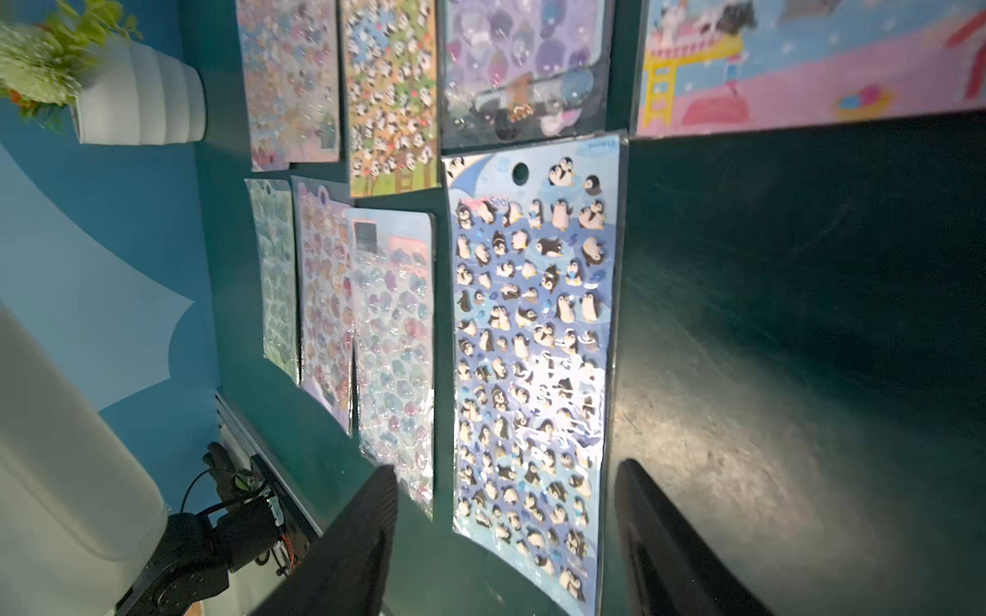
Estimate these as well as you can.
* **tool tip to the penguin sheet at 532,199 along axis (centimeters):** 10.2
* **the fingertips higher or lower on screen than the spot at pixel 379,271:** lower
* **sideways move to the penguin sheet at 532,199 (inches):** 0.5 to the right
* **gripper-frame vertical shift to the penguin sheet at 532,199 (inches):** 2.0 up
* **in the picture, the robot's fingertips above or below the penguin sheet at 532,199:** below
